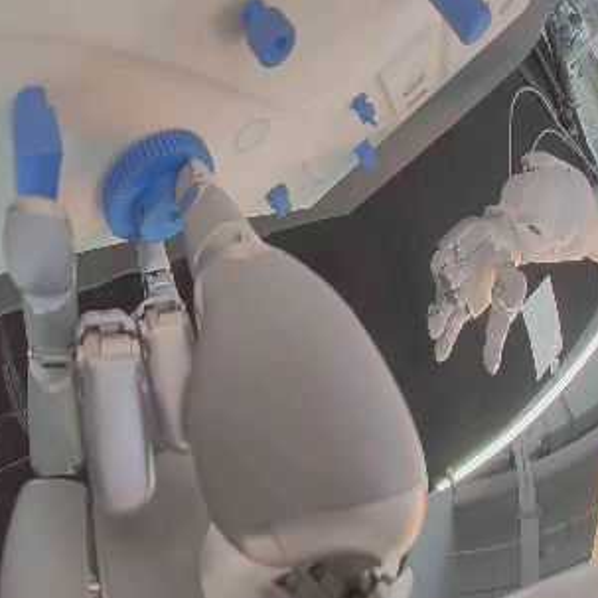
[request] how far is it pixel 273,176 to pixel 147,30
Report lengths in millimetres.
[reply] 176 millimeters
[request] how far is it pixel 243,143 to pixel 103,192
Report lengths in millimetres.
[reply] 87 millimeters
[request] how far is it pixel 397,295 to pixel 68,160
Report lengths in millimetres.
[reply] 1062 millimeters
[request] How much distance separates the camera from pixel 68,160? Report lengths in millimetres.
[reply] 69 millimeters
